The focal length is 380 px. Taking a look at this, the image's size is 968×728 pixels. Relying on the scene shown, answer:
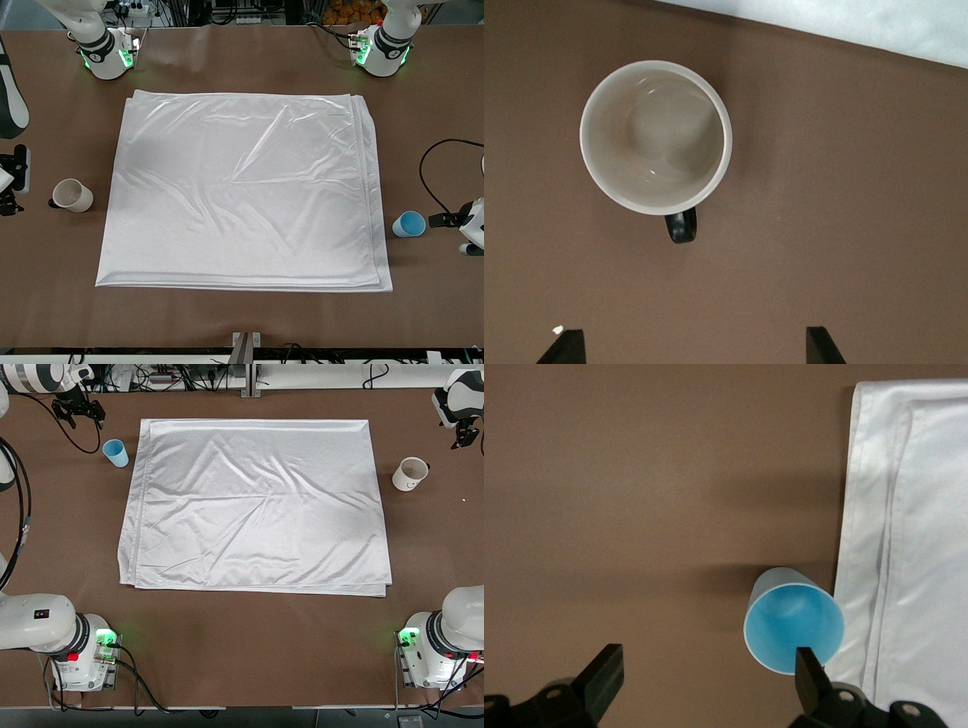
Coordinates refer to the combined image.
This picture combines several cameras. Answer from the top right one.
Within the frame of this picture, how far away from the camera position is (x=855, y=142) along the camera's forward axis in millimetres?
322

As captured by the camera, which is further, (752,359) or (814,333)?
(752,359)

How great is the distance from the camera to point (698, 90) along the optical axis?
1.018ft

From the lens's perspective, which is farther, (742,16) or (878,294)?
(878,294)

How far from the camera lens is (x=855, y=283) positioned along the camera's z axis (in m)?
0.346

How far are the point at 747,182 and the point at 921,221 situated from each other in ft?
0.526

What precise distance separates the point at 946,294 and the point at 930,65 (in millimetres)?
209

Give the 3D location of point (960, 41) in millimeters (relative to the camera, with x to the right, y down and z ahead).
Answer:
(189, -113, 306)

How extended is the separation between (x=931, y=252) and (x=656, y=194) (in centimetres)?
25.4

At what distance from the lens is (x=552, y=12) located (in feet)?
0.979

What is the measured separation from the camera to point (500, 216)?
32.8 cm

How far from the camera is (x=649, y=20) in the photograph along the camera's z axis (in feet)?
0.988

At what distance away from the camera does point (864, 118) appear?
0.318 m

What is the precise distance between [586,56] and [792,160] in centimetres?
19.0

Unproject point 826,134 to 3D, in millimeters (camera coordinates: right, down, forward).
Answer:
(85, -40, 320)

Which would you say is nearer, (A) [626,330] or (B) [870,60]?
(B) [870,60]

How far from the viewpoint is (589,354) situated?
0.355 metres
